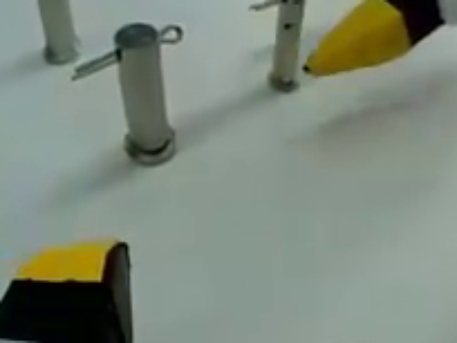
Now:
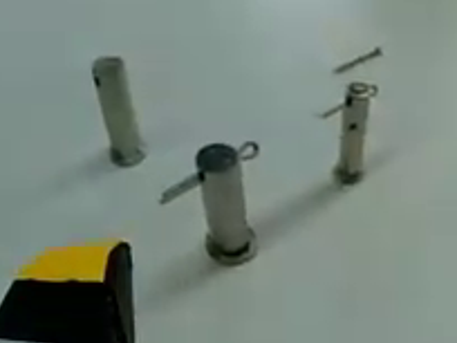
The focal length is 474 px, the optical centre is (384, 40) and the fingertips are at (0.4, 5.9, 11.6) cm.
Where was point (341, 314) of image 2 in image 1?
[260, 225]
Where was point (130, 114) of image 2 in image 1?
[65, 7]
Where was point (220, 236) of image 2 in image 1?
[138, 132]
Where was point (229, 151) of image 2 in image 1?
[150, 30]
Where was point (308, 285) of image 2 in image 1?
[227, 191]
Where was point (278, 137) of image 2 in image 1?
[215, 42]
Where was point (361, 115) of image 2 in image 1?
[297, 13]
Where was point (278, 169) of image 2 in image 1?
[210, 73]
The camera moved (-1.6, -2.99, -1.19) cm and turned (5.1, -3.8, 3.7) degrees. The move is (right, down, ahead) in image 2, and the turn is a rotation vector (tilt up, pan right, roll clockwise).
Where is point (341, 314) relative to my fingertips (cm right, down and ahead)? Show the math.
Match in image 1: (260, 225)
Lens distortion: too large to triangulate
Estimated depth ≈ 19.6 cm
Right of the camera ≈ -2.0 cm
Down from the camera ≈ 12.9 cm
From the fingertips = (right, down, depth) − fingertips = (-2.0, 12.9, 19.6) − (0.4, 5.9, 11.6) = (-2.4, 7.0, 8.0) cm
If I closed now, would that point be between the fingertips? no
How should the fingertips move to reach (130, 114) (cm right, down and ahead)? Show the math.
Match in image 1: (65, 7)
Lens distortion: too large to triangulate
Estimated depth ≈ 24.4 cm
Right of the camera ≈ -14.7 cm
Down from the camera ≈ 4.3 cm
From the fingertips = (right, down, depth) − fingertips = (-14.7, 4.3, 24.4) − (0.4, 5.9, 11.6) = (-15.1, -1.6, 12.8) cm
If I closed now, would that point be between the fingertips? no
